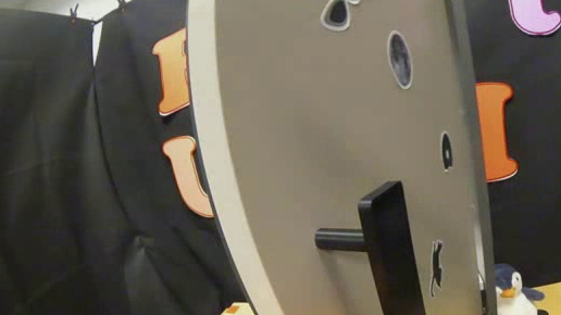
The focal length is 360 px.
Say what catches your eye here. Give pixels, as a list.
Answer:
- cabinet door (302, 136)

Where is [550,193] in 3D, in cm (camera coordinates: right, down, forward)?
(72.5, 11.1, 76.1)

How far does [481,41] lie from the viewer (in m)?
0.804

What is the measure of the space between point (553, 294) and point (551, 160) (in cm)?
43.6

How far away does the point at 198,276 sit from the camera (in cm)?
129.7

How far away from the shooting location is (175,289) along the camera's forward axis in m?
1.282

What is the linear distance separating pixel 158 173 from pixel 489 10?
120.7 centimetres

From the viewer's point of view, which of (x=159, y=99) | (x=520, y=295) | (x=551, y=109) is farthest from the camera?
(x=159, y=99)

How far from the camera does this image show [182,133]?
1.169 meters

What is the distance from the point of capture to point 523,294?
0.577 metres

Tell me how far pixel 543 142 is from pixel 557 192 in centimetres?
17.5

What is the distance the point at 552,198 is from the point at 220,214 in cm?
99.1

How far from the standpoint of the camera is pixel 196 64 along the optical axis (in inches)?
4.84

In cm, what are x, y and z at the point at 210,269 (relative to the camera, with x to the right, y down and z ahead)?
(-28.8, 44.5, 124.6)

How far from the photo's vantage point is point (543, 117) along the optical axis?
755 mm

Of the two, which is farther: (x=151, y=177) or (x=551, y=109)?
(x=151, y=177)

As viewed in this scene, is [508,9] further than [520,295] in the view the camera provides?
Yes

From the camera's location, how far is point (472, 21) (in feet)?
2.646
